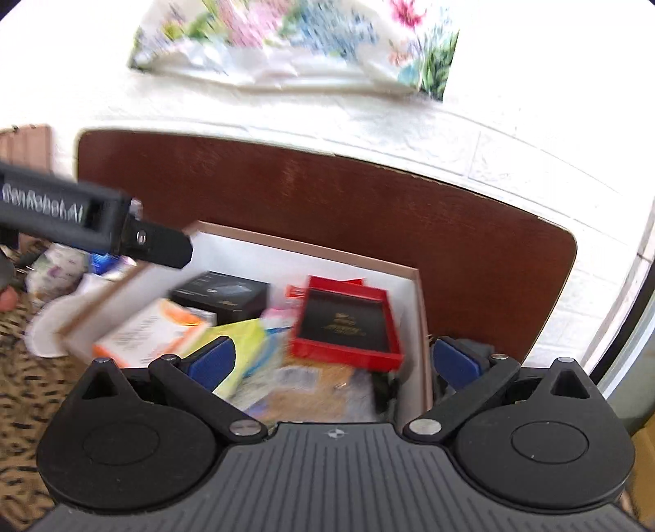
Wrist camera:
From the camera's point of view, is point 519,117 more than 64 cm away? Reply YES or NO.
NO
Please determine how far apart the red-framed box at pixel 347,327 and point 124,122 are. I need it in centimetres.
Straight-line distance, the red-framed box at pixel 347,327 to point 124,122: 48.0 cm.
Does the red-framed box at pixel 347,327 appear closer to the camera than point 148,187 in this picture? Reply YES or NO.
YES
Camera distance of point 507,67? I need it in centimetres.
Seen from the camera, point 507,67 lies at a depth of 28.9 cm.
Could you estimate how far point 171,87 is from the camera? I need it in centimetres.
Point 171,87 appears at a camera distance of 35.2 cm.
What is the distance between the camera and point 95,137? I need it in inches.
From the viewpoint of this photo, point 95,137 is 14.9 in away.
